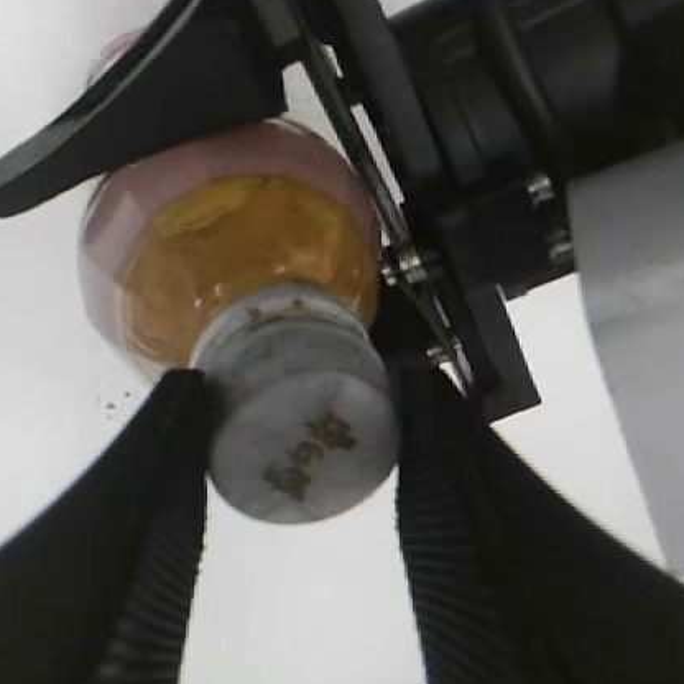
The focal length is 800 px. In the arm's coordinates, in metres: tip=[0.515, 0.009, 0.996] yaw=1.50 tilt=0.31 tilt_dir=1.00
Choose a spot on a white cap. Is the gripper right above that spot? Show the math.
White cap: pixel (303, 431)
Spot straight below the gripper: (307, 435)
Offset right in the image ≈ -0.001 m
Offset up in the image ≈ 0.005 m
Image right, in the arm's axes = (cos(yaw), sin(yaw)) = (cos(1.50), sin(1.50)) = (0.071, 0.997)
Image up, in the arm's axes = (-sin(yaw), cos(yaw)) = (-0.997, 0.071)
Move = offset right × image right + offset up × image up = -0.001 × (0.071, 0.997) + 0.005 × (-0.997, 0.071) = (-0.005, -0.001) m
Goal = tip + move = (0.515, 0.009) + (-0.005, -0.001) = (0.510, 0.008) m
Distance to move = √((-0.005)² + (-0.001)²) = 0.005 m
Lined up (within 0.02 m)? 0.005 < 0.02, so yes
